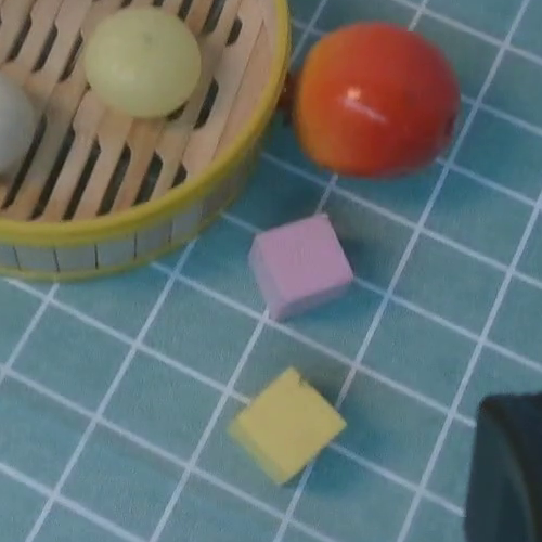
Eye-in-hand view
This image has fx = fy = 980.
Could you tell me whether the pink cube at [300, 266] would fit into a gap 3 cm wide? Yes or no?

No

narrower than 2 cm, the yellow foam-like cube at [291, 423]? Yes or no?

No

